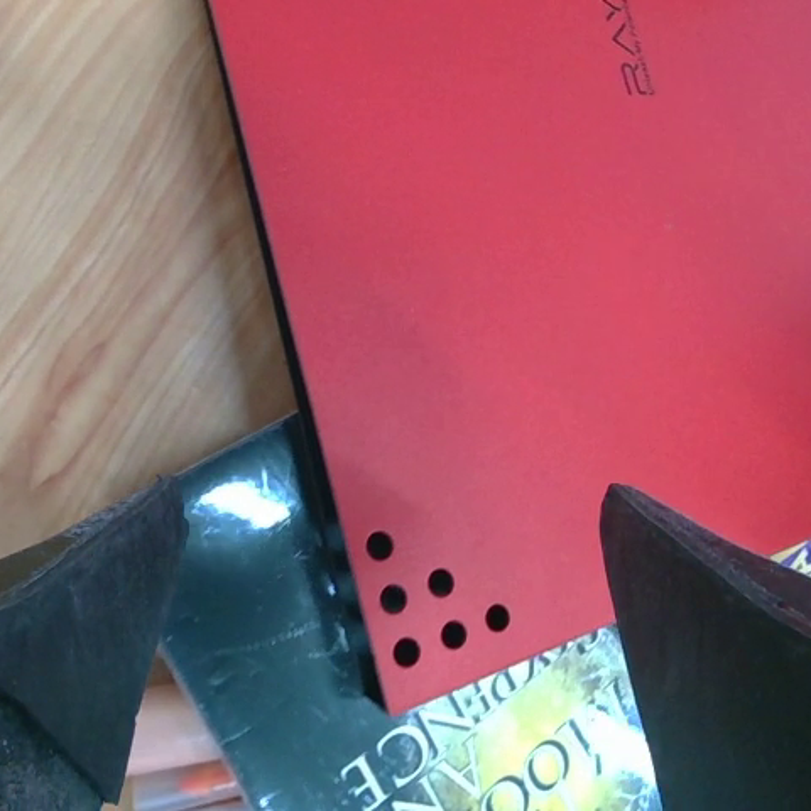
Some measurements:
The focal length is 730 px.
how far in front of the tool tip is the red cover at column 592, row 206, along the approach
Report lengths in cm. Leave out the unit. 13.1
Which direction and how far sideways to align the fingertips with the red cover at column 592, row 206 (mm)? 67 to the right
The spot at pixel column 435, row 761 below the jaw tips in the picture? yes
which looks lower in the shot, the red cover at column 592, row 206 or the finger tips the finger tips
